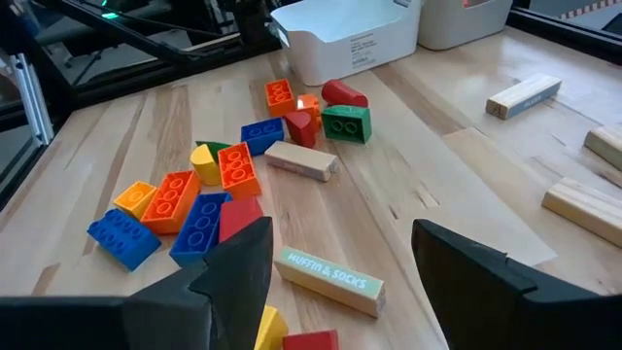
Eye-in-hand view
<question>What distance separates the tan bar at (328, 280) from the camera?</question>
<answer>198 millimeters</answer>
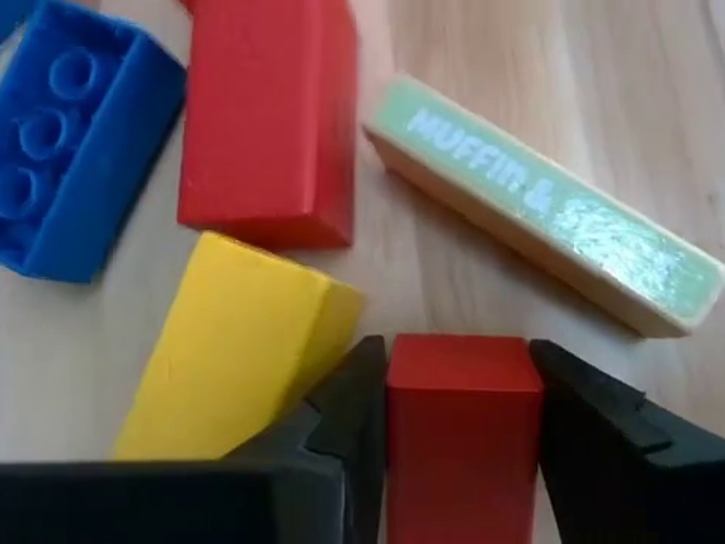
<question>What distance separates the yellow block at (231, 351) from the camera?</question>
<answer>81 millimeters</answer>
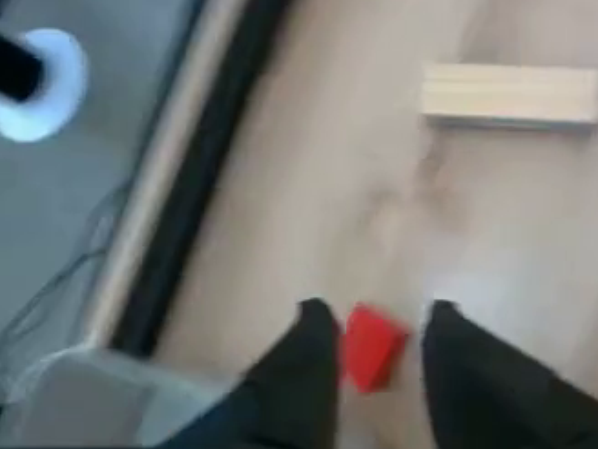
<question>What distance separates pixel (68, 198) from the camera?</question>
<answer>1418 millimeters</answer>
